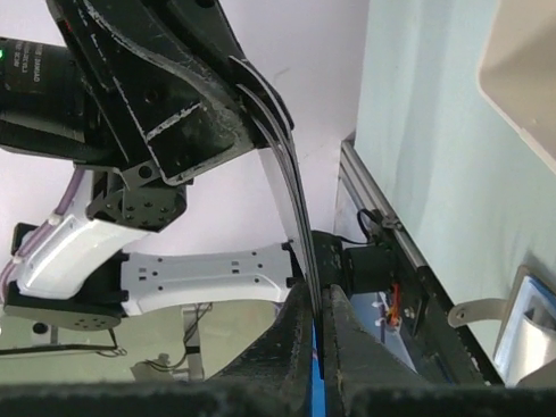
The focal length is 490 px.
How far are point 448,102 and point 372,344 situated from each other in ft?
1.436

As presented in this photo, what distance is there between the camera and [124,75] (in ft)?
0.719

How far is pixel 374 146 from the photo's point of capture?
0.713 m

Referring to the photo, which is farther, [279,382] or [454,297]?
[454,297]

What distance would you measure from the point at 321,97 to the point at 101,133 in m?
0.564

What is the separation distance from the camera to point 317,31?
0.769 m

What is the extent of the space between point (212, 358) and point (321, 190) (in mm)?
478

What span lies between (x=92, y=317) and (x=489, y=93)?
1.474ft

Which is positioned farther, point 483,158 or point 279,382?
point 483,158

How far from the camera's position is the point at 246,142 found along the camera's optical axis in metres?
0.171

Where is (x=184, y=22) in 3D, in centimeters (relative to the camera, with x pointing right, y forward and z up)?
(-3.7, 20.4, 7.5)

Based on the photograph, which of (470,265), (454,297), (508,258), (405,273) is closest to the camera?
(508,258)

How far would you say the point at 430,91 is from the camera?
0.522 metres

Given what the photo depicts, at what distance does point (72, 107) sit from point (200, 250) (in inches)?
27.60

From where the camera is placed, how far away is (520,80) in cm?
30.5

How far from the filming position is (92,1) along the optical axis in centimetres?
20.6

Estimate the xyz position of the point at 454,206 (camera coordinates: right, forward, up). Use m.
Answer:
(0.178, 0.479, 0.002)

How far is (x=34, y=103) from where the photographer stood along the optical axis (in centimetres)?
28.4

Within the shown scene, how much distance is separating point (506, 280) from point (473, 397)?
40.6 cm

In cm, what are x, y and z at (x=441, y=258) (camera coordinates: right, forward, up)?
(17.7, 51.2, -5.4)

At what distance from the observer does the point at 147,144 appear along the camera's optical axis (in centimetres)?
22.4

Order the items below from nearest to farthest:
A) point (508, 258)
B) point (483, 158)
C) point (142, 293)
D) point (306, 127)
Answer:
point (508, 258) < point (483, 158) < point (142, 293) < point (306, 127)
